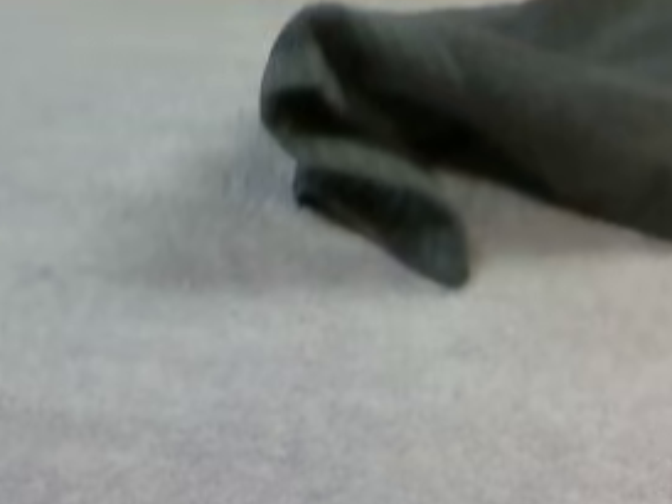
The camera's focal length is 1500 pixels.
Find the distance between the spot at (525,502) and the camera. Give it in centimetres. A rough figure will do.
50 centimetres.
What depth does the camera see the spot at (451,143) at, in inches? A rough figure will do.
24 inches.
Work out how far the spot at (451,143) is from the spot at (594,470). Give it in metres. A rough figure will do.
0.16 metres.
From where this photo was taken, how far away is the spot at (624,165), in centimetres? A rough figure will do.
60 centimetres.
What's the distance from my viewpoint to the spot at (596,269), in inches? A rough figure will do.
23 inches.
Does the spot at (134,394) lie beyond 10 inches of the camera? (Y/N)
Y.
